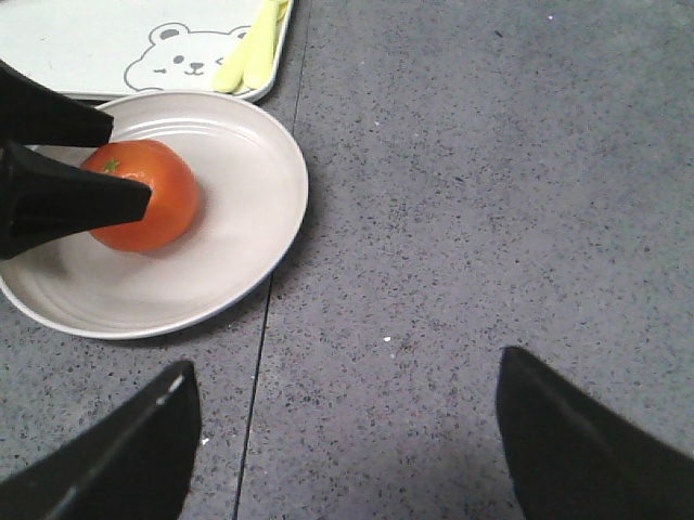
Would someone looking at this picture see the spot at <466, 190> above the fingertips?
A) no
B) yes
B
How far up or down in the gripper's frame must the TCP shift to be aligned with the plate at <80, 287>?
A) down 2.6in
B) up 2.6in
A
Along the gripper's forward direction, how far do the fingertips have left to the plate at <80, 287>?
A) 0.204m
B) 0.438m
A
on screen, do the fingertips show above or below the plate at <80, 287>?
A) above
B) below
B
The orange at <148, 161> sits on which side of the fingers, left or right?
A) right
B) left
B
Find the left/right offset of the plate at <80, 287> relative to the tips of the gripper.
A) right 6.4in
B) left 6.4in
B
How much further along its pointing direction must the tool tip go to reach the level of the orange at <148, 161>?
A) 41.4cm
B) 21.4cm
B
